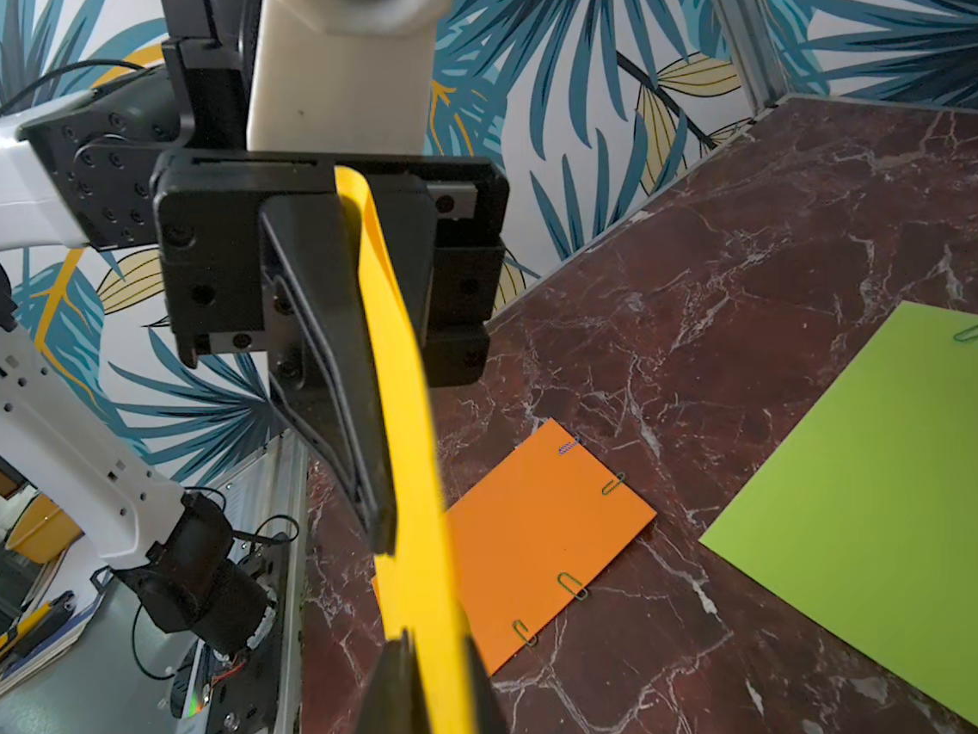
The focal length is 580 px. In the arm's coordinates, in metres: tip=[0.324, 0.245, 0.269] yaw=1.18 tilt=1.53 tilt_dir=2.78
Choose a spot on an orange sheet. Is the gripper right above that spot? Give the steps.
Orange sheet: at (537, 523)
Spot straight below the gripper: (426, 666)
Offset right in the image: about -0.057 m (as if seen from straight overhead; perspective puts the point's pixel right of the landing spot)
Offset up in the image: about 0.264 m
Image right, in the arm's axes = (cos(yaw), sin(yaw)) = (cos(1.18), sin(1.18)) = (0.381, 0.925)
Image up, in the arm's axes = (-sin(yaw), cos(yaw)) = (-0.925, 0.381)
Move = offset right * image right + offset up * image up = -0.057 * (0.381, 0.925) + 0.264 * (-0.925, 0.381) = (-0.266, 0.048) m
New position = tip + move = (0.324, 0.245) + (-0.266, 0.048) = (0.058, 0.293) m
Length of the move = sqrt((-0.266)^2 + 0.048^2) = 0.270 m
Lined up (within 0.02 m)? 0.270 >= 0.02, so no
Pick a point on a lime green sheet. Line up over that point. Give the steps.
Lime green sheet: at (927, 502)
Spot straight below the gripper: (426, 666)
Offset right in the image: about 0.156 m
Offset up in the image: about 0.168 m
Image right, in the arm's axes = (cos(yaw), sin(yaw)) = (cos(1.18), sin(1.18)) = (0.381, 0.925)
Image up, in the arm's axes = (-sin(yaw), cos(yaw)) = (-0.925, 0.381)
Move = offset right * image right + offset up * image up = 0.156 * (0.381, 0.925) + 0.168 * (-0.925, 0.381) = (-0.096, 0.208) m
New position = tip + move = (0.324, 0.245) + (-0.096, 0.208) = (0.228, 0.453) m
Length of the move = sqrt((-0.096)^2 + 0.208^2) = 0.229 m
Lined up before the move (within 0.02 m)? 0.229 >= 0.02, so no
